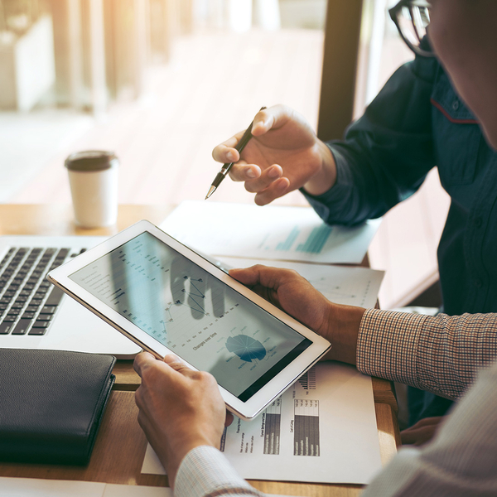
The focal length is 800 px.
Question: Need to know how long the black pen at x=230, y=164 is before moving on.
Answer: approximately 138 millimeters

Question: Which is farther away in this picture, the checkered sleeve cuff at x=389, y=345 or the black pen at x=230, y=164?
Answer: the black pen

Question: Before the grasp: does the checkered sleeve cuff at x=389, y=345 fit within a 50 millimeters grip aperture? Answer yes or no.
Answer: no

Question: Along its longest axis, how long is the tablet at x=192, y=313?
Answer: approximately 256 millimeters

